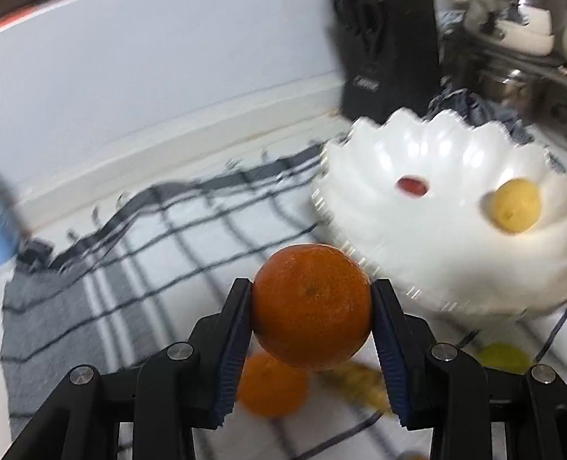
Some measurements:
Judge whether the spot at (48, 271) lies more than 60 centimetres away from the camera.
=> No.
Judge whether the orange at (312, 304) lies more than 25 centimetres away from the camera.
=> No.
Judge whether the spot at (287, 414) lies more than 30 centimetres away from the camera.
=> No.
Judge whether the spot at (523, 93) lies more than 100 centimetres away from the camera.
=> No.
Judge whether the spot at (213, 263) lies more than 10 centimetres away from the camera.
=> Yes.
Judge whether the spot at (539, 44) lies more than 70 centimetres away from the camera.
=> No.
